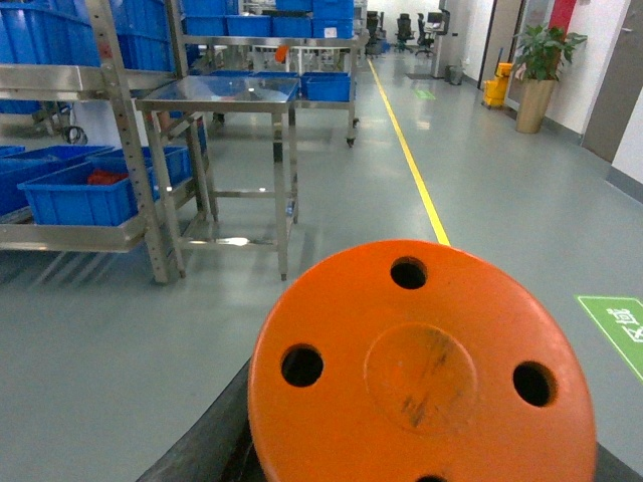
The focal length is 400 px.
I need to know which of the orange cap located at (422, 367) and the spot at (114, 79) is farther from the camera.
The spot at (114, 79) is further.
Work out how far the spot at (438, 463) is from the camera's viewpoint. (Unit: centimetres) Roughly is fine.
7 centimetres from the camera.
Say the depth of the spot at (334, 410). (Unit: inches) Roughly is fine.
Roughly 3 inches.
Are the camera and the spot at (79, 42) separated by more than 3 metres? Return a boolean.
False
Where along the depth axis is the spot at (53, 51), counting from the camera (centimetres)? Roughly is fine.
It's 122 centimetres away.
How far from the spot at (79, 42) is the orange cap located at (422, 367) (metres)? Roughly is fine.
Best guess: 1.67 metres.
